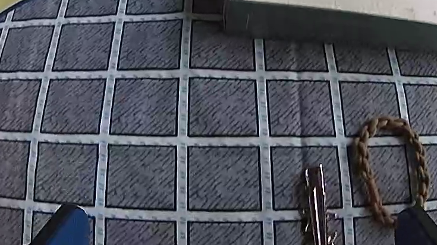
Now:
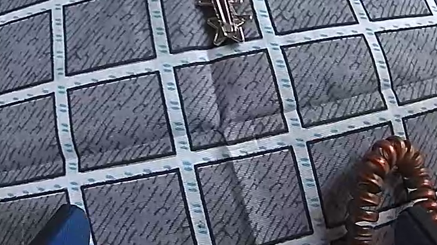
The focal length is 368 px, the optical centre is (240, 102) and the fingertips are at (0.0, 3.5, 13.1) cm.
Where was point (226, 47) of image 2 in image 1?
out of view
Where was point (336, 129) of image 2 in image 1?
out of view
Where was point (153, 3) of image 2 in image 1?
[267, 241]
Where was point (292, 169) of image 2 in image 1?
out of view
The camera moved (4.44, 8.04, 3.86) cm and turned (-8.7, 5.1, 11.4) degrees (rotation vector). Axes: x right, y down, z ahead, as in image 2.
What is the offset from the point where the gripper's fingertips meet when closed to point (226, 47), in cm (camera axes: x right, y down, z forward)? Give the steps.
Same point in image 1: out of view, so can't triangulate
Estimated depth ≈ 14.3 cm
Right of the camera = (x - centre x) × depth / focal length = (226 - 240) × 14.3 / 368 = -0.5 cm
Down from the camera = (y - centre y) × depth / focal length = (47 - 102) × 14.3 / 368 = -2.1 cm
From the fingertips = (right, down, depth) - fingertips = (-0.5, -2.1, 14.3) - (0.0, 3.5, 13.1) = (-0.5, -5.6, 1.2) cm
Between the fingers? no
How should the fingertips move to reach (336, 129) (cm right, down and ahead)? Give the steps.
Same point in image 1: out of view, so can't triangulate
Estimated depth ≈ 13.9 cm
Right of the camera = (x - centre x) × depth / focal length = (336 - 240) × 13.9 / 368 = 3.6 cm
Down from the camera = (y - centre y) × depth / focal length = (129 - 102) × 13.9 / 368 = 1.0 cm
From the fingertips = (right, down, depth) - fingertips = (3.6, 1.0, 13.9) - (0.0, 3.5, 13.1) = (3.6, -2.5, 0.8) cm
Between the fingers? no
